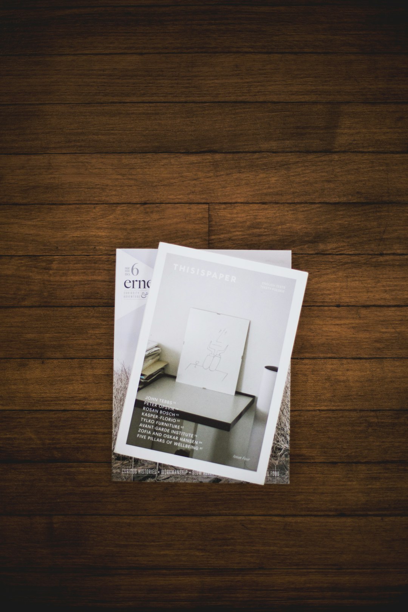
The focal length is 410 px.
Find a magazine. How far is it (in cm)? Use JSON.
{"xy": [209, 364], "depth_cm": 52.2}
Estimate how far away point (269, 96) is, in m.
0.537
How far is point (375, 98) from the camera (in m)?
0.541
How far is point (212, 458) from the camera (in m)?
0.517
